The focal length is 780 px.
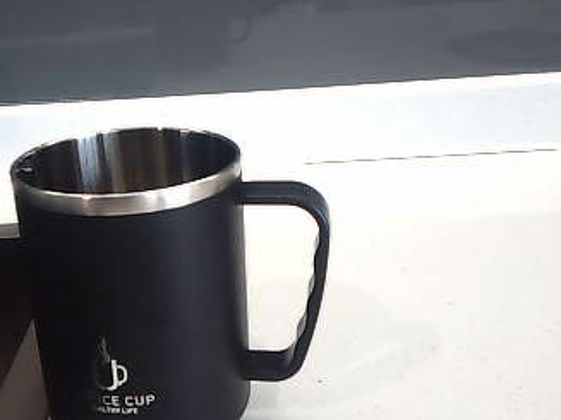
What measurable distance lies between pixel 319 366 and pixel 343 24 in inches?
13.04

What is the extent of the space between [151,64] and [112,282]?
14.81 inches

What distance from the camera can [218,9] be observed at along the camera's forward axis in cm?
58.9

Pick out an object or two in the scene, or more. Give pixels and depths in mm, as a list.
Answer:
- mug [131, 294]: 254 mm

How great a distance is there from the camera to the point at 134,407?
0.886 ft

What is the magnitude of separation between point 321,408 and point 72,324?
11.2 centimetres

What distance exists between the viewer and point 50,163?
0.963ft

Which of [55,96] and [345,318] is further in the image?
[55,96]

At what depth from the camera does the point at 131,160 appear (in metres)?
0.316

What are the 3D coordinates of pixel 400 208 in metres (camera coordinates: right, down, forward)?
(0.078, -0.001, 0.527)

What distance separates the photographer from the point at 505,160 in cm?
61.6

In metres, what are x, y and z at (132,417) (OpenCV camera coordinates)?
(-0.052, 0.074, 0.272)

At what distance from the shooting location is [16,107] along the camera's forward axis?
594 millimetres

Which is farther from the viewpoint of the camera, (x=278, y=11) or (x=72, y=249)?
(x=278, y=11)

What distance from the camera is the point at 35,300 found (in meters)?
0.277

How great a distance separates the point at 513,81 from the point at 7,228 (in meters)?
0.382

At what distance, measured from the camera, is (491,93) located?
607 millimetres

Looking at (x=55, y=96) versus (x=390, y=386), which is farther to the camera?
(x=55, y=96)
